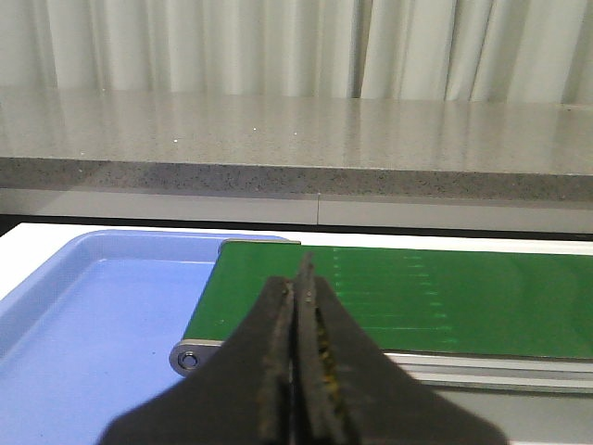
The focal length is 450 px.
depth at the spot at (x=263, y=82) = 114.8 cm.
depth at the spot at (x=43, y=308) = 44.0 cm.
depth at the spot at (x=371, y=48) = 111.9 cm.
